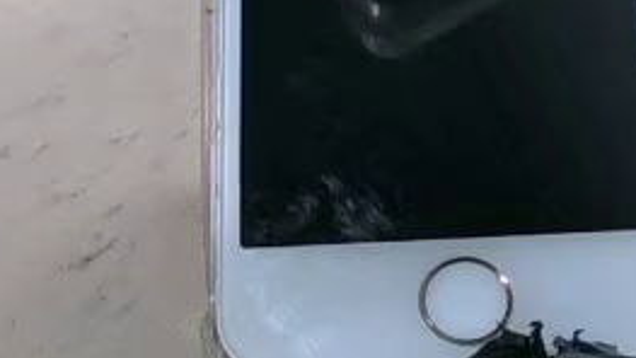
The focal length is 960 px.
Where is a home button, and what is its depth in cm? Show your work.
Position in the image: (465, 293)
Opposite edges: (434, 332), (497, 269)
Apparent span = sqrt((497 - 434)^2 + (332 - 269)^2) = 89 px
True span ≈ 1.1 cm
Distance = focal length * true span / apparent span = 960 * 1.1 / 89 = 11.9 cm
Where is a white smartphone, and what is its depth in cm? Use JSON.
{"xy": [448, 165], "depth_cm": 11.7}
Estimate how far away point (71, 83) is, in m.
0.127
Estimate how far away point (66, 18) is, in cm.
13.0
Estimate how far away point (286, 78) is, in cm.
12.2
